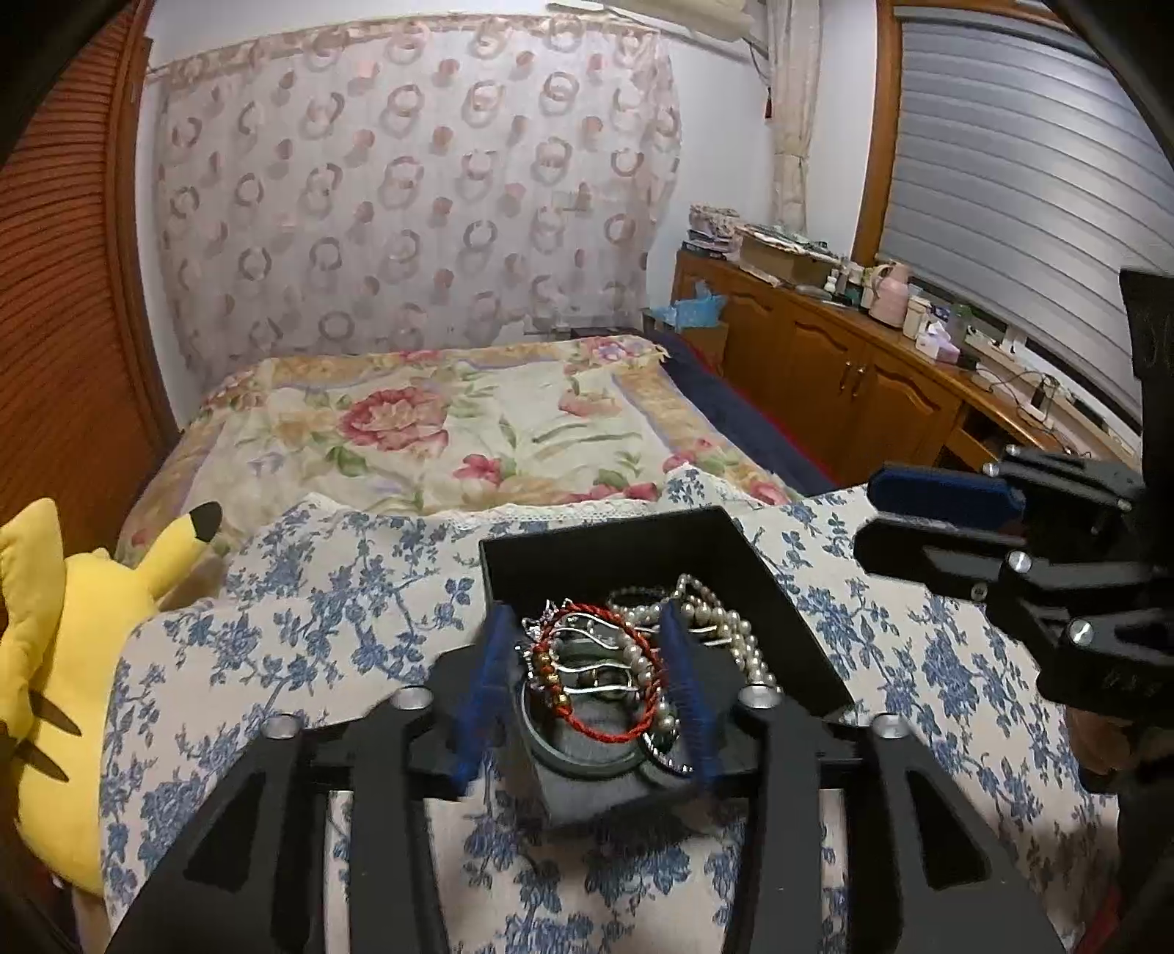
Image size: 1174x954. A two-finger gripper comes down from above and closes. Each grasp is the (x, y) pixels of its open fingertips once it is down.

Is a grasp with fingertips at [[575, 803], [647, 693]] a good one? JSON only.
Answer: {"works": false, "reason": "finger_hits_object"}

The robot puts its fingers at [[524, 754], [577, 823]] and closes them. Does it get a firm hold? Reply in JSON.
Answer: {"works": false, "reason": "too_narrow"}

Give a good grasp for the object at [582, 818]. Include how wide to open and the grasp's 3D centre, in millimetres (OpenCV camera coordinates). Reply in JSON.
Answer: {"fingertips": [[546, 865], [591, 784]], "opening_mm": 37, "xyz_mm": [-6, 118, 133]}

